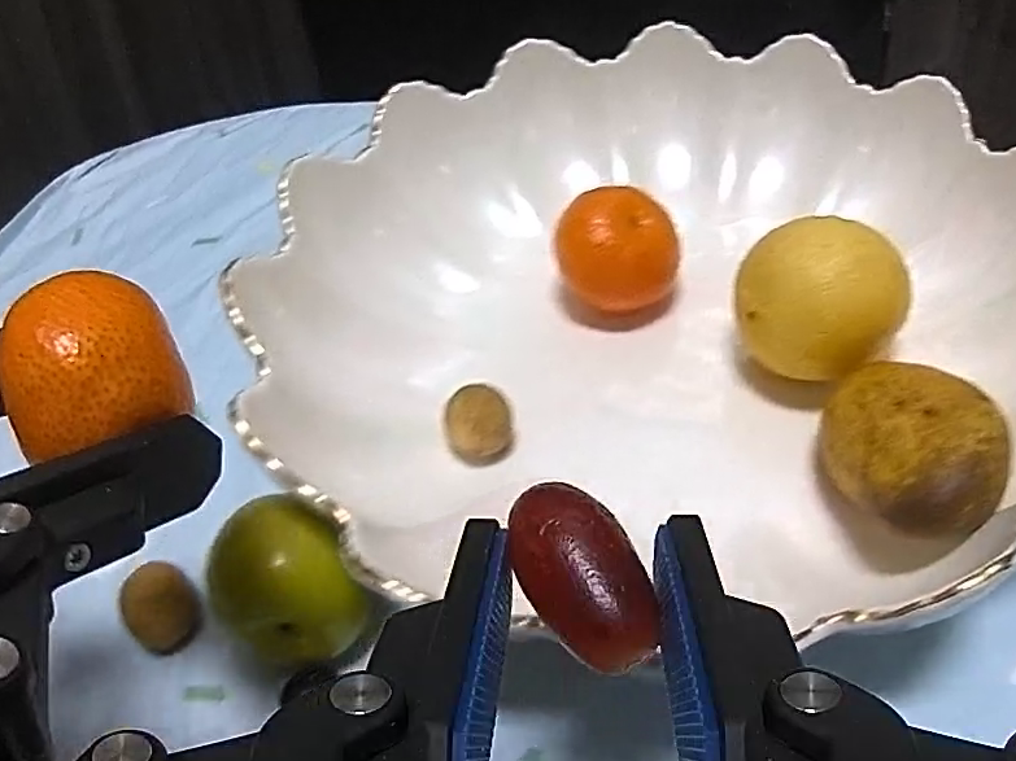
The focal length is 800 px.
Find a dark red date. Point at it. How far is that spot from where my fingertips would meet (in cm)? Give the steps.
Where the fingertips would meet: at (587, 551), depth ≈ 12.9 cm
Dark red date: at (579, 572), depth ≈ 11.4 cm
Ahead = object depth − fingertip depth = 11.4 − 12.9 = -1.5 cm
Right of the fingertips ≈ -0.1 cm
Down from the fingertips ≈ -0.1 cm
Distance = √(ahead² + right² + down²) = √((-1.5)² + (-0.1)² + (-0.1)²) = 1.5 cm
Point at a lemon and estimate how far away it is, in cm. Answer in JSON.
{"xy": [824, 291], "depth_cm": 23.3}
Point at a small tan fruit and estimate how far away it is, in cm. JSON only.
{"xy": [161, 607], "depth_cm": 20.6}
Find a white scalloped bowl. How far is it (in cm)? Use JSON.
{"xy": [406, 285], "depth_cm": 30.1}
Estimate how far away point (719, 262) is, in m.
0.318
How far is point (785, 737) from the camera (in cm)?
7.3
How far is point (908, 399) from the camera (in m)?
0.205
